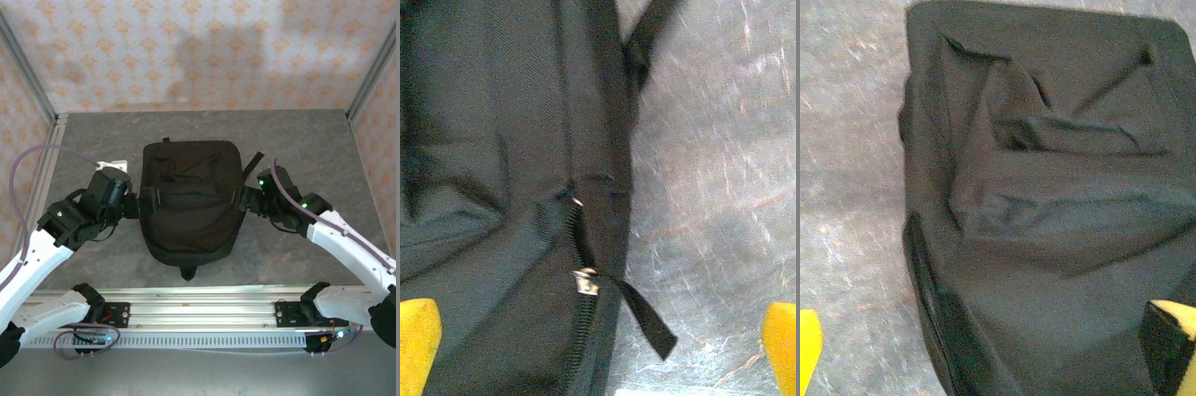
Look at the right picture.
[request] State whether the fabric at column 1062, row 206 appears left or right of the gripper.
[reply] Right
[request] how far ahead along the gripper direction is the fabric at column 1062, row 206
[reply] Around 14.1 cm
